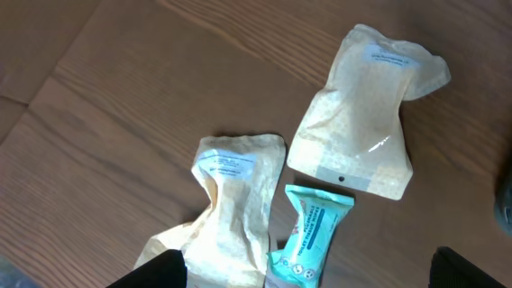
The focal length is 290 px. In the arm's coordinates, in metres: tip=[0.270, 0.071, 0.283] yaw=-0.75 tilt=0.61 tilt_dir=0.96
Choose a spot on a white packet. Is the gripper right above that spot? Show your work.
White packet: pixel (347, 147)
Spot straight below the gripper: (309, 224)
Offset right in the image ≈ 0.046 m
Offset up in the image ≈ 0.093 m
Image right, in the arm's axes = (cos(yaw), sin(yaw)) = (cos(-0.75), sin(-0.75)) = (0.732, -0.682)
Image up, in the arm's axes = (-sin(yaw), cos(yaw)) = (0.682, 0.732)
Move = offset right × image right + offset up × image up = 0.046 × (0.732, -0.682) + 0.093 × (0.682, 0.732) = (0.097, 0.037) m
Target = tip + move = (0.270, 0.071) + (0.097, 0.037) = (0.367, 0.108) m
Distance to move = √(0.097² + 0.037²) = 0.104 m
Lined up (within 0.02 m)? 0.104 ≥ 0.02, so no
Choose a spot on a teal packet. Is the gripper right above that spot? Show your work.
Teal packet: pixel (323, 207)
Spot straight below the gripper: (309, 224)
Offset right in the image ≈ 0.015 m
Offset up in the image ≈ 0.021 m
Image right, in the arm's axes = (cos(yaw), sin(yaw)) = (cos(-0.75), sin(-0.75)) = (0.732, -0.682)
Image up, in the arm's axes = (-sin(yaw), cos(yaw)) = (0.682, 0.732)
Move = offset right × image right + offset up × image up = 0.015 × (0.732, -0.682) + 0.021 × (0.682, 0.732) = (0.025, 0.005) m
Target = tip + move = (0.270, 0.071) + (0.025, 0.005) = (0.295, 0.076) m
Distance to move = √(0.025² + 0.005²) = 0.025 m
Lined up (within 0.02 m)? 0.025 ≥ 0.02, so no
